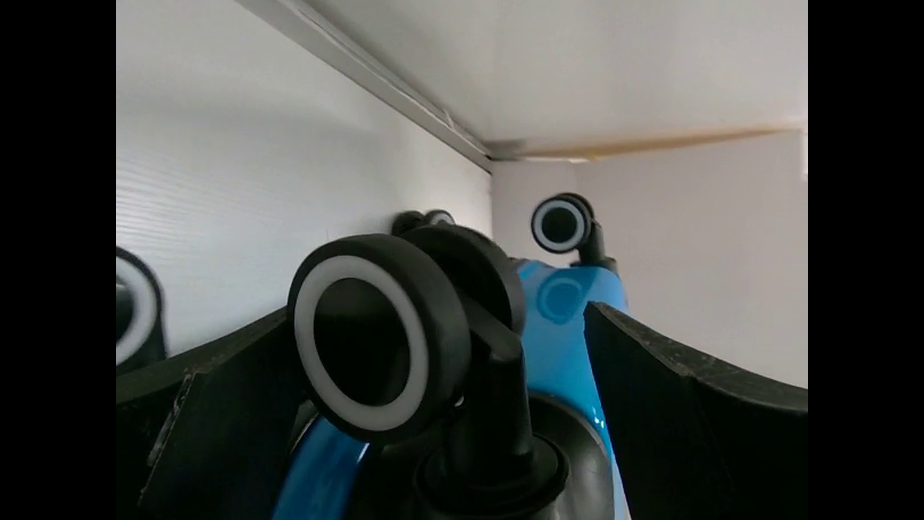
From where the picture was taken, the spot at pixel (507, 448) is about 12.3cm away.
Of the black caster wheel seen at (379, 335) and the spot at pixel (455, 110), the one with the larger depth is the spot at pixel (455, 110).
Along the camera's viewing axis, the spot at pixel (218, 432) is 9.1cm out.
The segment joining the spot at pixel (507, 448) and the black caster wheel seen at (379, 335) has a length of 5.1cm.
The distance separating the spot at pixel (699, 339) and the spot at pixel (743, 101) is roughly 37.4cm.
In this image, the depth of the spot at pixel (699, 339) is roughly 73.1cm.
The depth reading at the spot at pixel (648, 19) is 39.5cm.
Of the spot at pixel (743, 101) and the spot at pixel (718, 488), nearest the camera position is the spot at pixel (718, 488).
